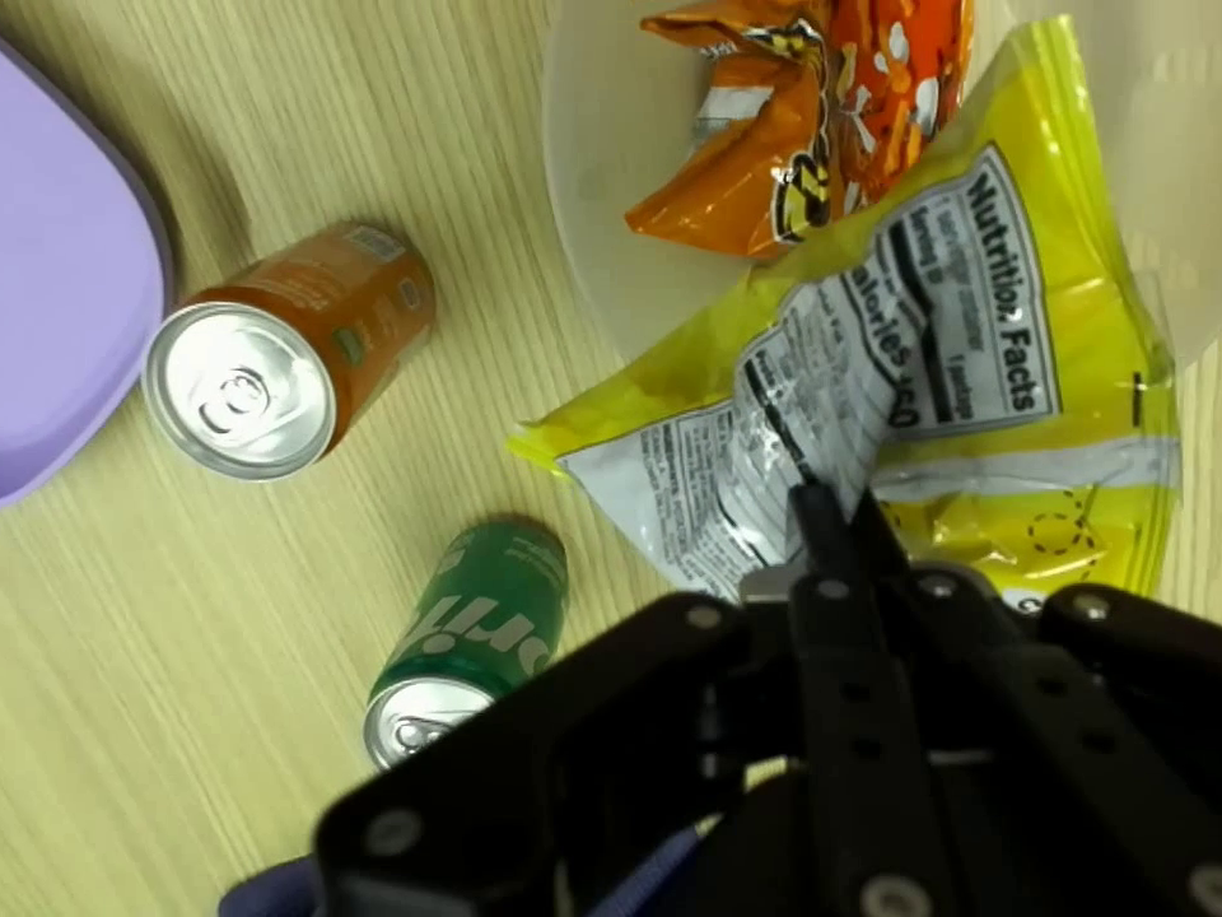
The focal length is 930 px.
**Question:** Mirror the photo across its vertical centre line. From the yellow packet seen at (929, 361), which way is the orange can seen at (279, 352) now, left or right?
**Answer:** right

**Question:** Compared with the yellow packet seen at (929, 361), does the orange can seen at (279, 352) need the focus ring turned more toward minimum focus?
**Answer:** no

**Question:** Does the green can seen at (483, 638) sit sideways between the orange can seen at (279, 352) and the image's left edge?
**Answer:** no

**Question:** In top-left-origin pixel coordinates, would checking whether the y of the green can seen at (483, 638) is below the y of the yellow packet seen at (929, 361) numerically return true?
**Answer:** no

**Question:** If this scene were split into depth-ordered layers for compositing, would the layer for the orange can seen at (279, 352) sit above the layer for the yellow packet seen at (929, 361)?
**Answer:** no

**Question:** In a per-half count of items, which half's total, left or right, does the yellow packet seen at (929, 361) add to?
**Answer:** right

